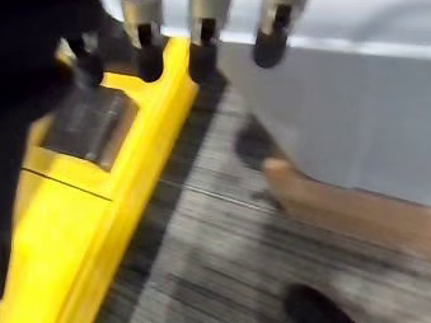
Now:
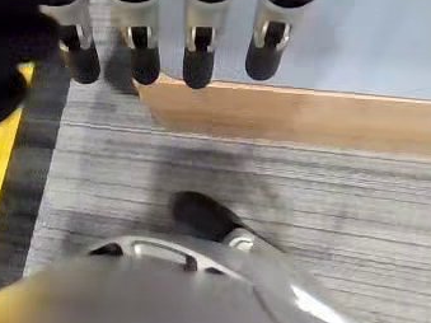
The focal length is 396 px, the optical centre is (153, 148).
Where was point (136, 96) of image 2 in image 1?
[261, 172]
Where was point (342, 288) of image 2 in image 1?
out of view
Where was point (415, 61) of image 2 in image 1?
out of view
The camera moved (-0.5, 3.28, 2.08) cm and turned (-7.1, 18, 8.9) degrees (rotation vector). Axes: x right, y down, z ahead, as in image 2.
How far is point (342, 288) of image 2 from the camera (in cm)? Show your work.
Match in image 1: out of view, so can't triangulate
Depth ≈ 52.4 cm
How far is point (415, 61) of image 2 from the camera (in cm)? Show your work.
Match in image 1: out of view, so can't triangulate
Depth ≈ 34.2 cm
